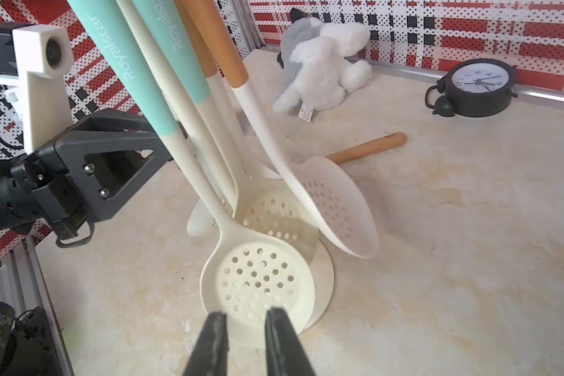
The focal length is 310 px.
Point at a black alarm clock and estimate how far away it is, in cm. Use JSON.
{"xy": [477, 85], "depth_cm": 47.7}
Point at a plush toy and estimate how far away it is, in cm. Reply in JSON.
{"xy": [321, 75], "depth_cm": 56.4}
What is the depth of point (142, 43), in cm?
16.8
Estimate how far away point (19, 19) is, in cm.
57.7
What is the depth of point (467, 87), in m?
0.485
